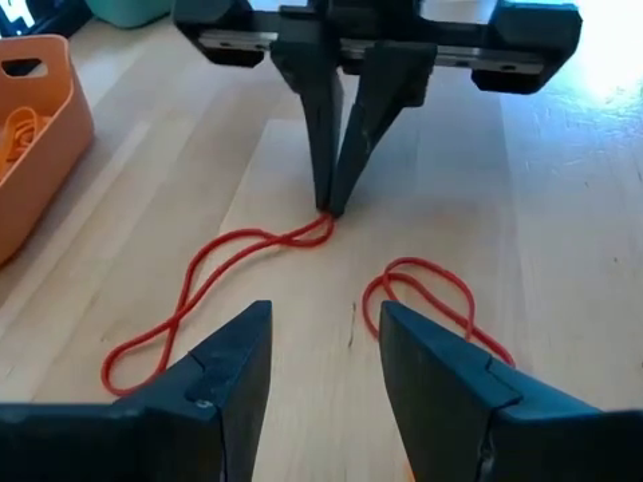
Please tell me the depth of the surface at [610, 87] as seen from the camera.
Approx. 26.5 cm
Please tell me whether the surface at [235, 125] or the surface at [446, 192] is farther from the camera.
The surface at [235, 125]
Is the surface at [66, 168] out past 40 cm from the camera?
No
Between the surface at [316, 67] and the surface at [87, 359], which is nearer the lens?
The surface at [87, 359]
